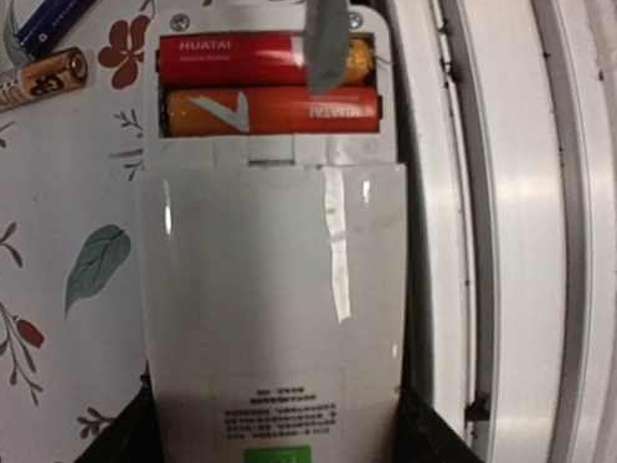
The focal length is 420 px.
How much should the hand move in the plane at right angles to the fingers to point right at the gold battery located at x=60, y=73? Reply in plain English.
Needs 5.5 centimeters to the left and 7.4 centimeters up to point at the gold battery located at x=60, y=73.
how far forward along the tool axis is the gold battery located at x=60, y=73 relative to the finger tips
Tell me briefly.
The gold battery located at x=60, y=73: 3.6 centimeters.
